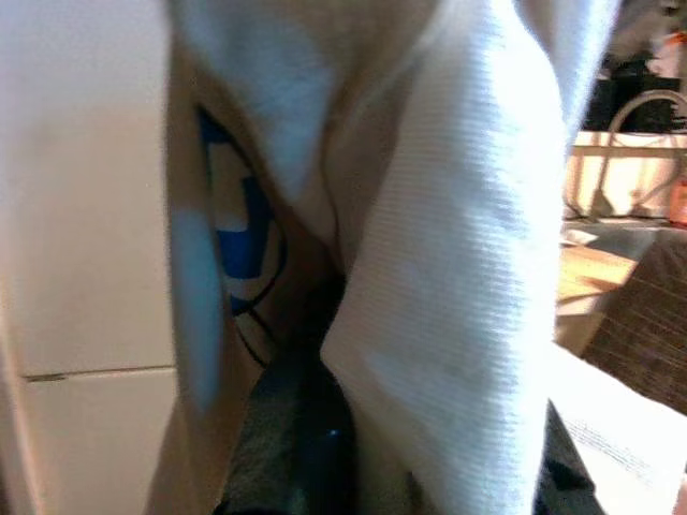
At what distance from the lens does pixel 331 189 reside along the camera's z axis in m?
0.07

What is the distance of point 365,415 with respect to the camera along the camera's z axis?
0.193 ft

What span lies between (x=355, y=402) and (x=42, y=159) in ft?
0.89

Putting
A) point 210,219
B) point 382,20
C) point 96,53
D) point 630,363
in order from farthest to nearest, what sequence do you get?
point 630,363
point 96,53
point 210,219
point 382,20

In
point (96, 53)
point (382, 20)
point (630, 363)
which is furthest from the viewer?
point (630, 363)

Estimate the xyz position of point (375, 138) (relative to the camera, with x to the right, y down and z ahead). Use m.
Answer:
(0.004, -0.016, 0.059)

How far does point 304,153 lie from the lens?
65mm

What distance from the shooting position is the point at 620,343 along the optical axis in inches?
22.81

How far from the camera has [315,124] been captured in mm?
62

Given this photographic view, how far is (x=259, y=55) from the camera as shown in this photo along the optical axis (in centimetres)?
5.7

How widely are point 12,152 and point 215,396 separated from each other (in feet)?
0.81

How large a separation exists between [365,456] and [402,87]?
0.05m

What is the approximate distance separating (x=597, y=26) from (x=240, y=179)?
0.06 metres

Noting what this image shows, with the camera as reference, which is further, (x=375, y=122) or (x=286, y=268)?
(x=286, y=268)

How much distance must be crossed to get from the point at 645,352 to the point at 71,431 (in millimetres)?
621

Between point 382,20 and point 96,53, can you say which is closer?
point 382,20

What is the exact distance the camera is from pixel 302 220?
74 mm

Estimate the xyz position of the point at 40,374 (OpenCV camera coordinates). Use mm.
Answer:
(-200, 75, 285)

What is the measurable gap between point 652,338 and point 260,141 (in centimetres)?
63.5

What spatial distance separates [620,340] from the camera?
0.58m

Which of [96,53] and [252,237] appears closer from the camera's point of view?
[252,237]

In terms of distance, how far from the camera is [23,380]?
28.2 centimetres

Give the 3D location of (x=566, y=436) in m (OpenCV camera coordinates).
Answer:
(0.034, 0.027, 0.066)
